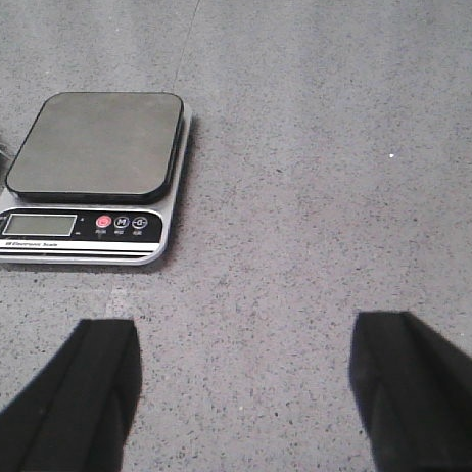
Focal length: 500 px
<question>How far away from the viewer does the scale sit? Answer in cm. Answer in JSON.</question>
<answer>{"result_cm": 41.0}</answer>
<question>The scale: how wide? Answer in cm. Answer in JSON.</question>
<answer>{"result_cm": 14.3}</answer>
